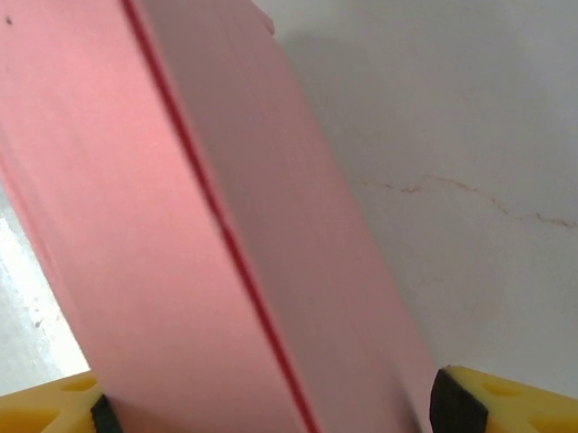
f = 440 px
1. Please report the distance between the lens and the box near (x=209, y=242). Tell me briefly.
It's 6.0 cm away.
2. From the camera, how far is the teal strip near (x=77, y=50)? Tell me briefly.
I can't see the teal strip here.
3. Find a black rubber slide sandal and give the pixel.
I don't see the black rubber slide sandal anywhere in the frame.
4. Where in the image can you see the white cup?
I don't see any white cup in this image.
